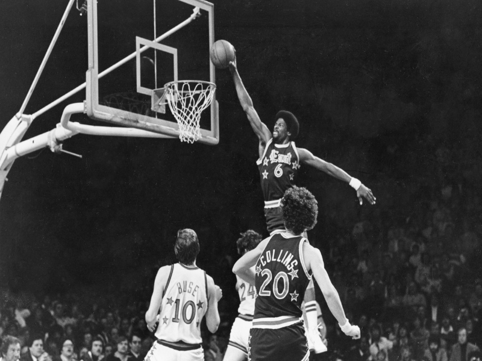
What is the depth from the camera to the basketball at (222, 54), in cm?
706.6
